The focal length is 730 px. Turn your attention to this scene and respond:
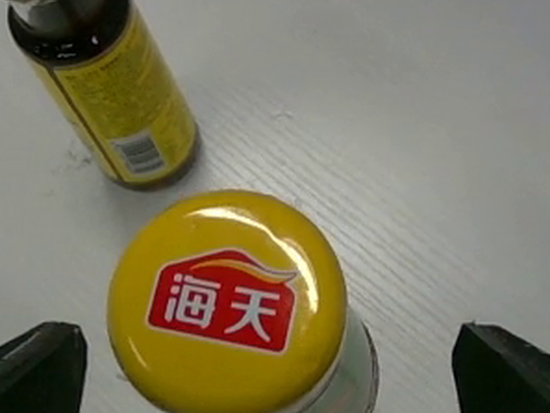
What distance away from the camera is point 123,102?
238 mm

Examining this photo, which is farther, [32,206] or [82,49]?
[32,206]

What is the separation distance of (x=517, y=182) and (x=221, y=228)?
222mm

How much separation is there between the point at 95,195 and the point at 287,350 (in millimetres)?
228

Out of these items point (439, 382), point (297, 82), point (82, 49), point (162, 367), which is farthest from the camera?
point (297, 82)

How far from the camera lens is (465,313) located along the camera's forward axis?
0.280 metres

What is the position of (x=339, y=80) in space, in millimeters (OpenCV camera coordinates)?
(28, -54, 316)

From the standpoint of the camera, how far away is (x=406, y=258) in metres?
0.289

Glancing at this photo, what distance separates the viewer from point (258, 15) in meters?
0.330

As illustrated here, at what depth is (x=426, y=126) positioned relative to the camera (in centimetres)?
30.6

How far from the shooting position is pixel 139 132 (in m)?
0.257

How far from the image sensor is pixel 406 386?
0.272 metres

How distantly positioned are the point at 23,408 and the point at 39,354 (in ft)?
0.037

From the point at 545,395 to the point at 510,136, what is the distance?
21.9 centimetres

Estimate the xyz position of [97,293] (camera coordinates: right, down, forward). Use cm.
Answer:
(-7.2, 3.5, 29.3)

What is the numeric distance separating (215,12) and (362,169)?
10.0 cm

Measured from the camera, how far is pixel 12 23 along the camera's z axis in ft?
0.695

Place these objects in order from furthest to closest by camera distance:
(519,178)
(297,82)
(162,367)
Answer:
1. (297,82)
2. (519,178)
3. (162,367)

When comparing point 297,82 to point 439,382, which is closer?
point 439,382

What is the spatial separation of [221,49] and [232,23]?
0.014 m

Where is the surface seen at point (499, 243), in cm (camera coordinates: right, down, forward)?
(8.8, 1.5, 28.8)

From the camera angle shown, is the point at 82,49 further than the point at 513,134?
No

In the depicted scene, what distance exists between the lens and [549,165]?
29.7cm
